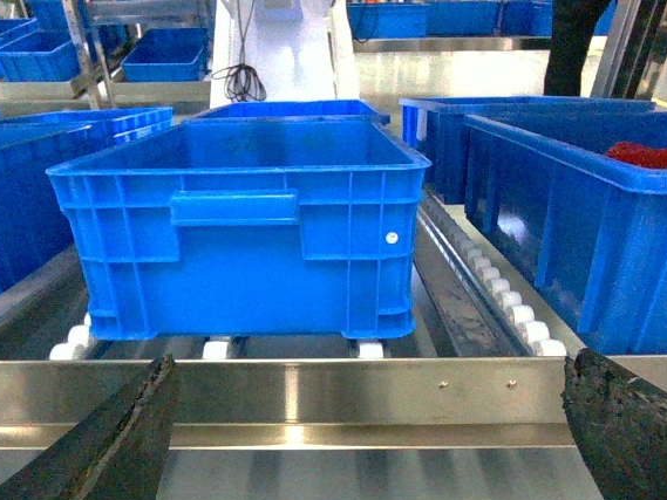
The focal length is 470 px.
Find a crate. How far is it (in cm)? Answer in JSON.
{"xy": [239, 228], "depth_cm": 39.0}
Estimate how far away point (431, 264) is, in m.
0.57
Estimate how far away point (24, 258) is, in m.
0.59
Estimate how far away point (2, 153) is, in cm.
53.7
